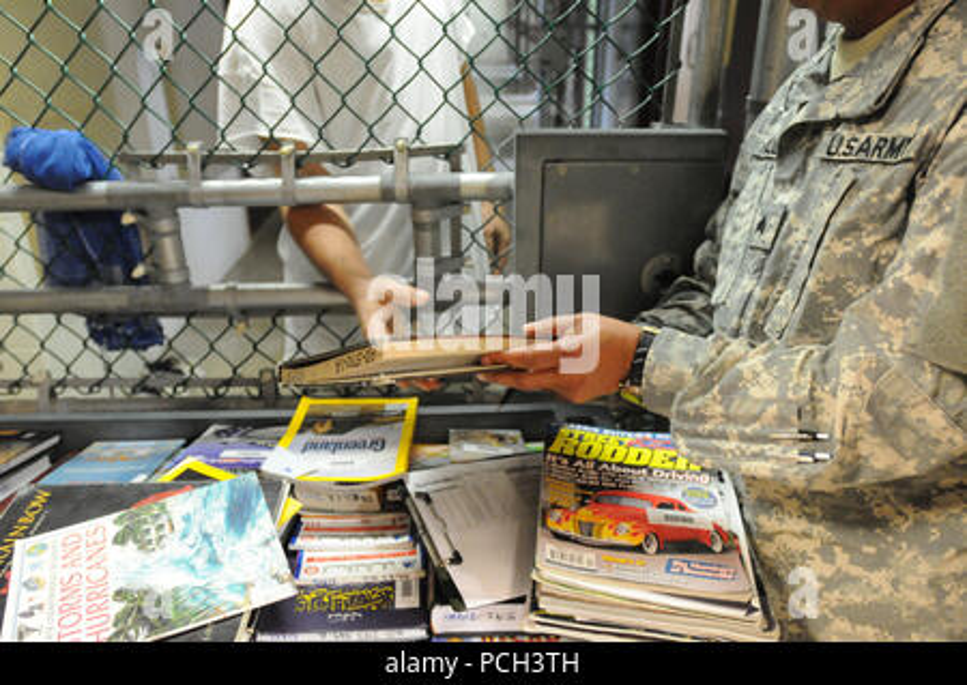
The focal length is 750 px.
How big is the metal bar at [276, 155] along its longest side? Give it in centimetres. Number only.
53.0

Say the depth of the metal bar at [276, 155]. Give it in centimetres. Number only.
118.3

